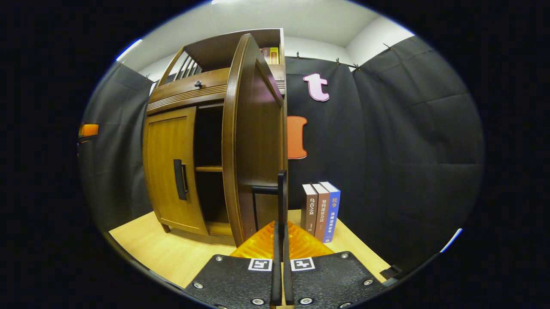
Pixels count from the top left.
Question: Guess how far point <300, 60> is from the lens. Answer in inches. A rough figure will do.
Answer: 35

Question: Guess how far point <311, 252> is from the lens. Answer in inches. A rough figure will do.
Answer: 3

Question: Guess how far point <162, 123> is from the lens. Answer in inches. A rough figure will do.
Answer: 14

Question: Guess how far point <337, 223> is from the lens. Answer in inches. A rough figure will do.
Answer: 24

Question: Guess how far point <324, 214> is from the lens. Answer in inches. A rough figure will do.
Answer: 17

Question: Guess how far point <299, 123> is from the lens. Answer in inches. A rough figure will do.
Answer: 36

